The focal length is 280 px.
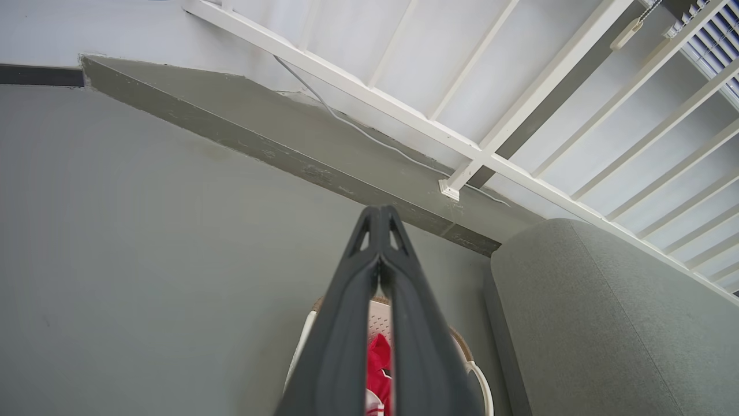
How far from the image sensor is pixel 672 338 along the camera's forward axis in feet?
1.302

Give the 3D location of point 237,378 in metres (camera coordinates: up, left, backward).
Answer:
(-0.260, 0.189, -0.402)

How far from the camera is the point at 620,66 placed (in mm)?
804

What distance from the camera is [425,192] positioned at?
856mm

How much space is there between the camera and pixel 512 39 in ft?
2.735

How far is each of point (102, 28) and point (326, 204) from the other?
23.83 inches

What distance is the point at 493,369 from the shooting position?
0.604 meters

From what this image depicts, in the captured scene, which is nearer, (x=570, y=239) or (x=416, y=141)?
(x=570, y=239)

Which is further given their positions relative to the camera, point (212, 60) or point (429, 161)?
point (429, 161)

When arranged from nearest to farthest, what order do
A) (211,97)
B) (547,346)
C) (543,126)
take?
(547,346) → (211,97) → (543,126)

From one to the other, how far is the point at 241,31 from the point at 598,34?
81.6 cm

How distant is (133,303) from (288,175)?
0.416m

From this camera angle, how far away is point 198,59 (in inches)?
28.44

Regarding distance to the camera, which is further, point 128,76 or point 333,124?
point 333,124

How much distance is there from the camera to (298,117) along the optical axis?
0.812 m

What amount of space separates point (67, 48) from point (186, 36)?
0.234 m

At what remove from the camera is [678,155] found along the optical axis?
36.35 inches

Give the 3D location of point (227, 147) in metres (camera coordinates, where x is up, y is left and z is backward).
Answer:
(0.129, 0.346, -0.695)

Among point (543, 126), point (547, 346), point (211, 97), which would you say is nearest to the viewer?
point (547, 346)

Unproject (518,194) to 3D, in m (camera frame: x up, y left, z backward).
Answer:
(0.019, -0.604, -1.127)

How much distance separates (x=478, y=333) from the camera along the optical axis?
66.5cm

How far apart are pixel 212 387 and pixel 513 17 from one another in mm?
1091

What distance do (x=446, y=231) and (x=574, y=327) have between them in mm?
410
